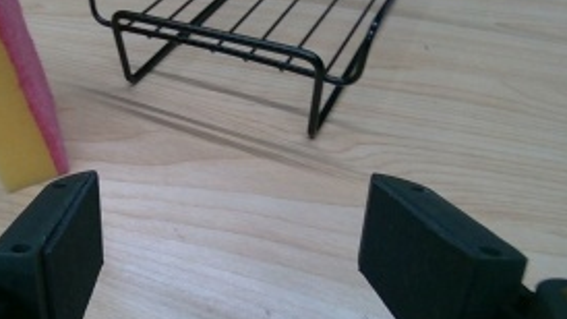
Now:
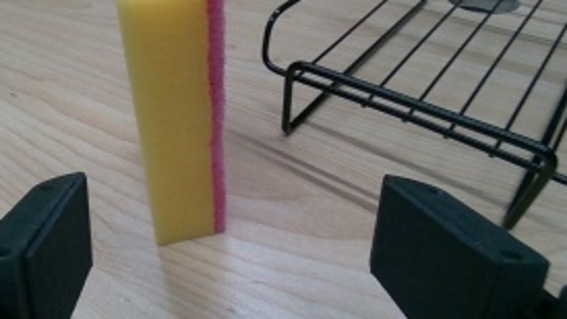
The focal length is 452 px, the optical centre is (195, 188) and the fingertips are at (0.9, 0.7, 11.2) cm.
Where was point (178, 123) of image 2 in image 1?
out of view
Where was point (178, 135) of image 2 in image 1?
out of view
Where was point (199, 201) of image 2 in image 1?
[32, 145]
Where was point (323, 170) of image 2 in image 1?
[163, 110]
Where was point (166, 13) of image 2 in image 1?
out of view
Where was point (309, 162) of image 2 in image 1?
[150, 104]
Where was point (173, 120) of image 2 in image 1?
out of view
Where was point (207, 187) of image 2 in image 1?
[33, 130]
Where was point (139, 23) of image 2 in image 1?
out of view
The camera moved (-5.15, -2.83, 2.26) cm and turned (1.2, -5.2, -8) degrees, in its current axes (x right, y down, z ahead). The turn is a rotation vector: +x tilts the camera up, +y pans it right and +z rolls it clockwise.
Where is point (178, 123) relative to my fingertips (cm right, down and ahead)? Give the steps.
Match in image 1: out of view, so can't triangulate
Estimated depth ≈ 14.7 cm
Right of the camera = (x - centre x) × depth / focal length = (178 - 195) × 14.7 / 452 = -0.6 cm
Down from the camera = (y - centre y) × depth / focal length = (123 - 188) × 14.7 / 452 = -2.1 cm
Offset = (right, down, depth) - fingertips = (-0.6, -2.1, 14.7) - (0.9, 0.7, 11.2) = (-1.5, -2.8, 3.5) cm
Would the fingertips close on that exact spot? no
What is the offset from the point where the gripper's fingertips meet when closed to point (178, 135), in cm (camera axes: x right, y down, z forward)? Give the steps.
Match in image 1: out of view, so can't triangulate
Estimated depth ≈ 15.1 cm
Right of the camera = (x - centre x) × depth / focal length = (178 - 195) × 15.1 / 452 = -0.6 cm
Down from the camera = (y - centre y) × depth / focal length = (135 - 188) × 15.1 / 452 = -1.8 cm
Offset = (right, down, depth) - fingertips = (-0.6, -1.8, 15.1) - (0.9, 0.7, 11.2) = (-1.5, -2.5, 3.9) cm
Would the fingertips close on that exact spot? no
